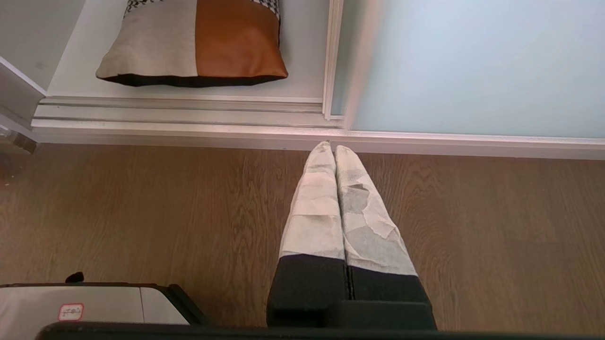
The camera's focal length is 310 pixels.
Between the sliding wardrobe door at (472, 66) and the spot at (29, 300), the one more in the foreground is the spot at (29, 300).
The estimated depth of the spot at (270, 178) from the camera is 77.1 cm.
The range from the camera to the spot at (476, 121) is 71.0 cm.
From the sliding wardrobe door at (472, 66) to the spot at (562, 322) it is 60.3 cm.
